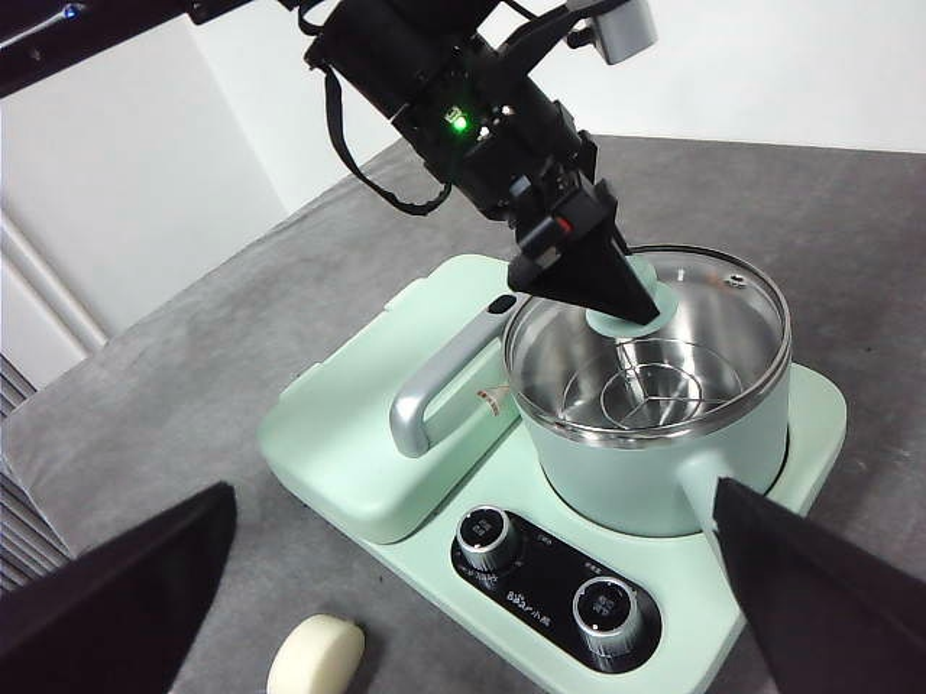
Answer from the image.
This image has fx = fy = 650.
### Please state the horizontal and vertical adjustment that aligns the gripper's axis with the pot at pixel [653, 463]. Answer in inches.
right by 3.5 inches; down by 4.0 inches

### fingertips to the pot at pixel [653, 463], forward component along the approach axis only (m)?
0.179 meters

